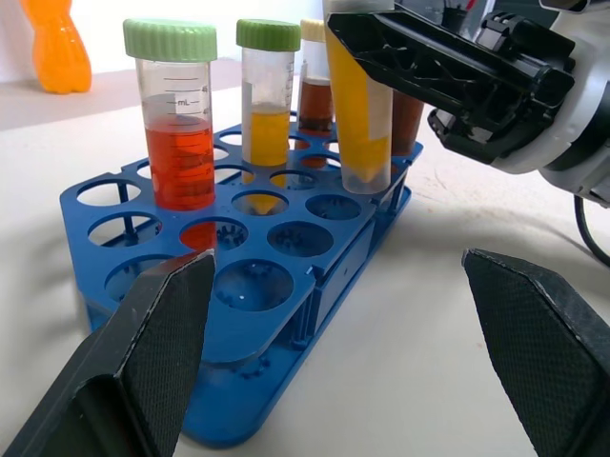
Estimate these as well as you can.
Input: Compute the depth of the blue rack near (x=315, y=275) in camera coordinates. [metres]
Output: Approximately 0.146 metres.
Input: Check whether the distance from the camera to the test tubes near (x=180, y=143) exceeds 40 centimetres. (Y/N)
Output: N.
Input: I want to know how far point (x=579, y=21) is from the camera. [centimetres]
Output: Approximately 16.3 centimetres.
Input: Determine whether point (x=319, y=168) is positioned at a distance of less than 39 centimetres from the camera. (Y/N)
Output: Y.
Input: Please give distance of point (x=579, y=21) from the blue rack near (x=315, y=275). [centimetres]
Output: Approximately 16.0 centimetres.
